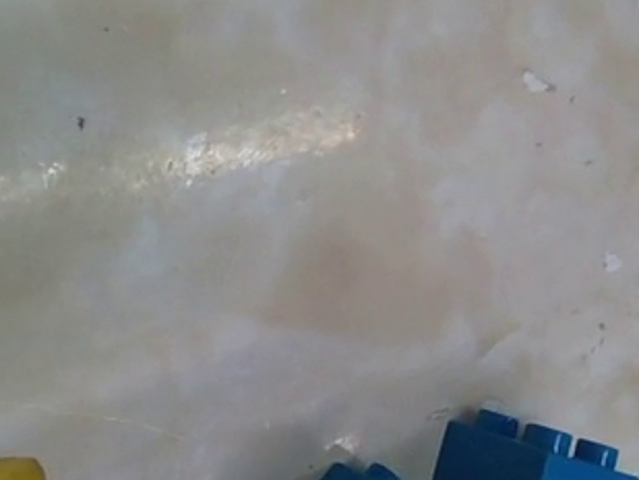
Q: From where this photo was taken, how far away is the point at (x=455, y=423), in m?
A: 0.190 metres
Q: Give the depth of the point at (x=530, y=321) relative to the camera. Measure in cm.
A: 20.5 centimetres
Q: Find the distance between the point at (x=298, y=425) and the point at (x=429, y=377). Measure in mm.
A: 35 millimetres
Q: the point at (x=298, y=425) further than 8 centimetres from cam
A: Yes
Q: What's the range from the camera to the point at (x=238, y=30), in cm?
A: 16.2 centimetres
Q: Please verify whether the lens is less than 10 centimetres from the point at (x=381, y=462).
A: No
